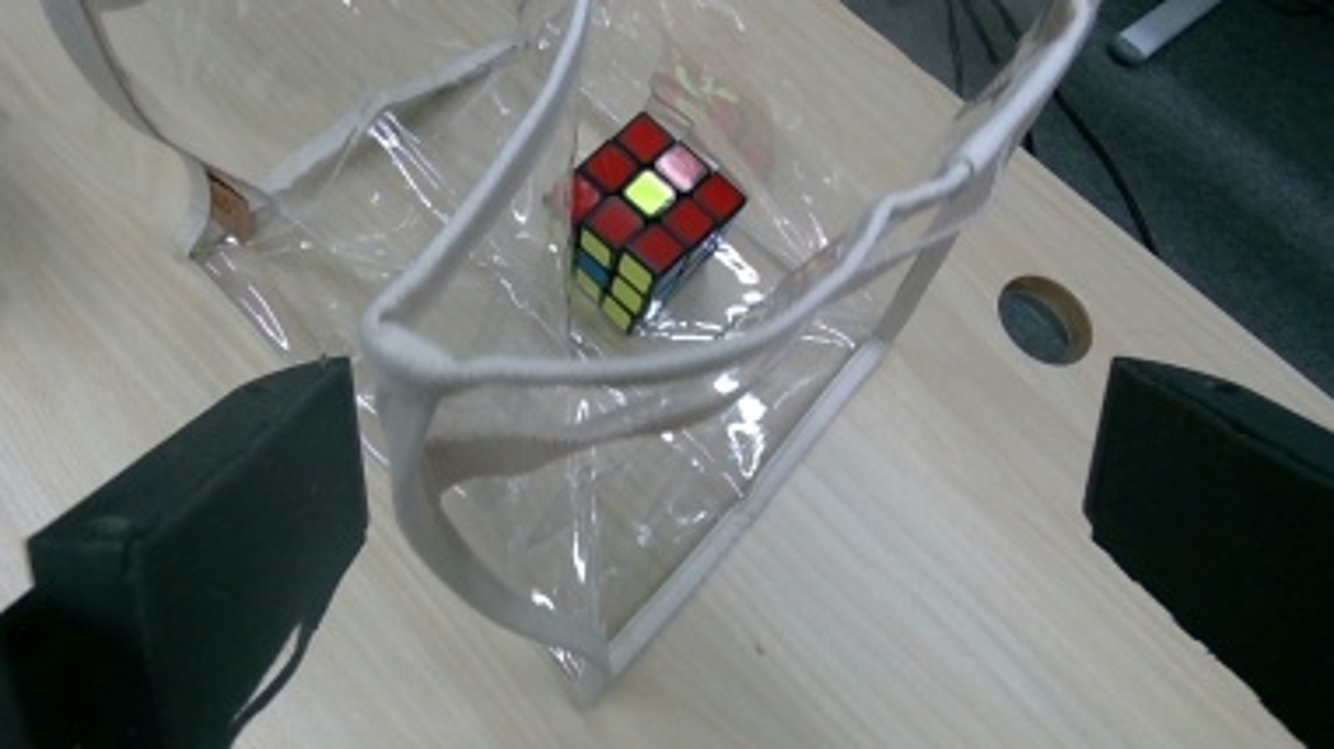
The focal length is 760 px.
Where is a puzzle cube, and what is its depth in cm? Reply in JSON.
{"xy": [656, 201], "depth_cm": 29.7}
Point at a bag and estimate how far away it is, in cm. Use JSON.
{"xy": [383, 61], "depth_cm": 37.9}
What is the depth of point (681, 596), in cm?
29.0
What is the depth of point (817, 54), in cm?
43.2
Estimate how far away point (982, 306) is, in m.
0.373
